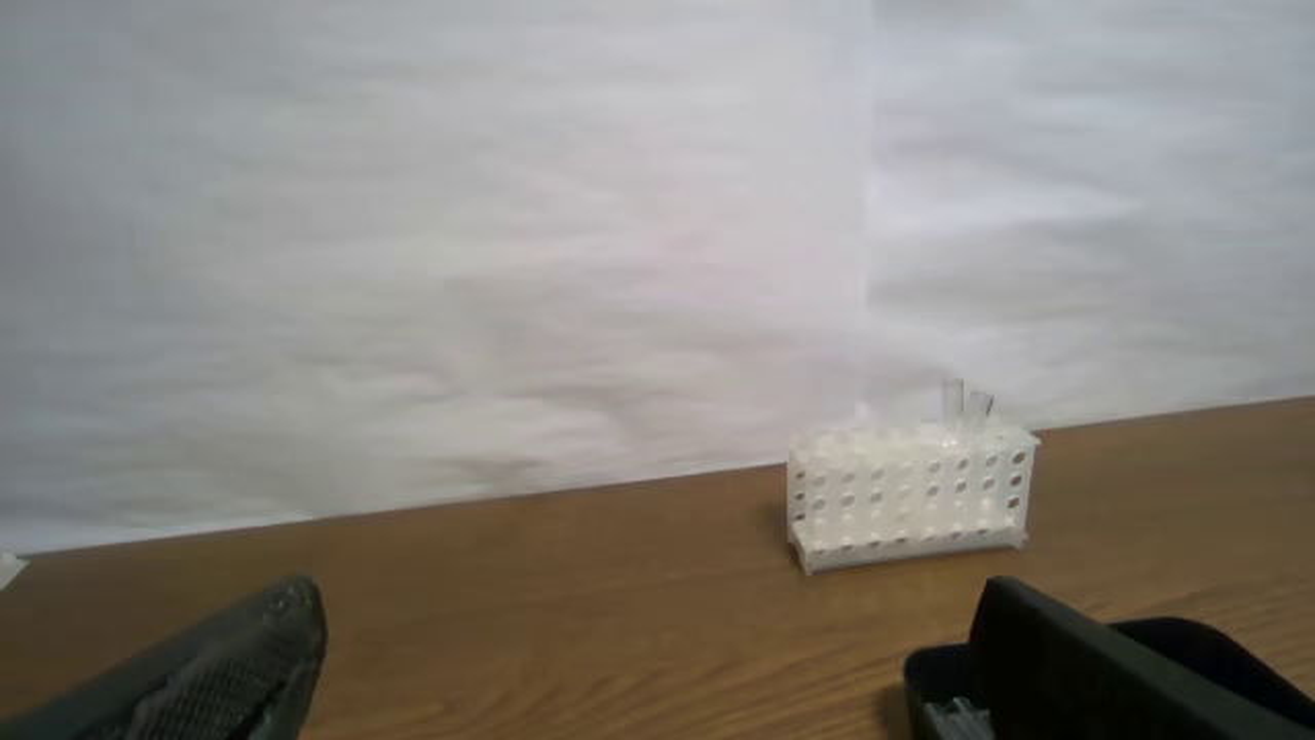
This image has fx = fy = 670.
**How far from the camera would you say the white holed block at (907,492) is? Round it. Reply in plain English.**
In camera coordinates, the white holed block at (907,492) has a depth of 51cm.

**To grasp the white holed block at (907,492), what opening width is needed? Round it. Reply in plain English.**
The white holed block at (907,492) is approximately 10cm in width.

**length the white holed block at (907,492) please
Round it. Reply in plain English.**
The overall length of the white holed block at (907,492) works out to 19cm.

